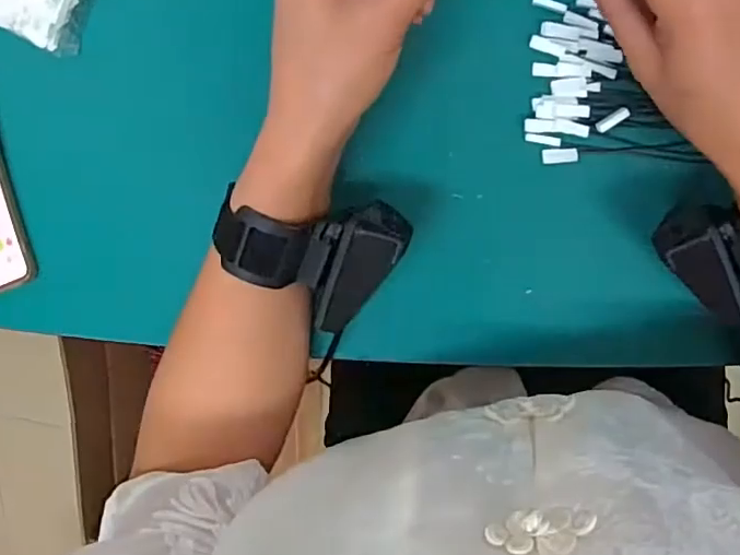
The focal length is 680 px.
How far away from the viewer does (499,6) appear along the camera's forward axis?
340mm

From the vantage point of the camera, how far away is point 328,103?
283 millimetres

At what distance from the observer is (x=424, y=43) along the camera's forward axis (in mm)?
353

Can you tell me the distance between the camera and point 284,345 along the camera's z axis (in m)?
0.348

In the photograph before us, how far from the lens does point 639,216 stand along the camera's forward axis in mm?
352

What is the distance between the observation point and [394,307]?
390mm

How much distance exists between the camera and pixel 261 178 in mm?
302
